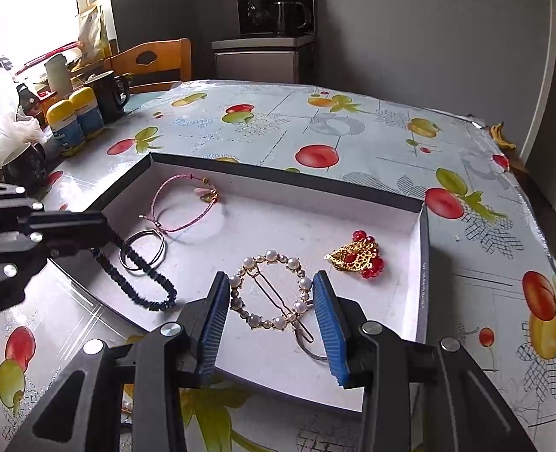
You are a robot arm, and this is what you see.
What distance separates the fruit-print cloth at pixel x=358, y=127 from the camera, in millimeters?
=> approx. 385 millimeters
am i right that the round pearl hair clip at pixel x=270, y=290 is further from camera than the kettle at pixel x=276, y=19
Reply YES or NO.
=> NO
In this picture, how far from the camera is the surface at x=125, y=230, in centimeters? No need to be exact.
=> approx. 24 centimeters
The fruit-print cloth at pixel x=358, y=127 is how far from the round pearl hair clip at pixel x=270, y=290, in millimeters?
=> approx. 310 millimeters
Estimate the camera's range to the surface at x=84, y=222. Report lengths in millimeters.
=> approx. 123 millimeters
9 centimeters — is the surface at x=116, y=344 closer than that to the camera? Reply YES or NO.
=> NO
